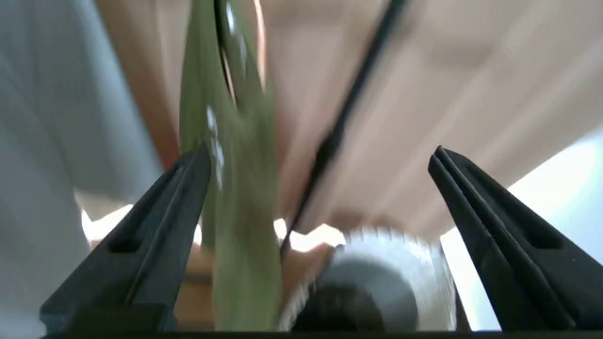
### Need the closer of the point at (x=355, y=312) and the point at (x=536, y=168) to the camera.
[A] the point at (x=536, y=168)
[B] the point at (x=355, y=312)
[A]

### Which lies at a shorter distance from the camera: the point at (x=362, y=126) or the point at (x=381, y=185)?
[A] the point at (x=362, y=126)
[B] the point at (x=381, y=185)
[A]

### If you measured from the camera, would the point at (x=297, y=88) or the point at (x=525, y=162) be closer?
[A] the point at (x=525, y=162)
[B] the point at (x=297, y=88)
[B]

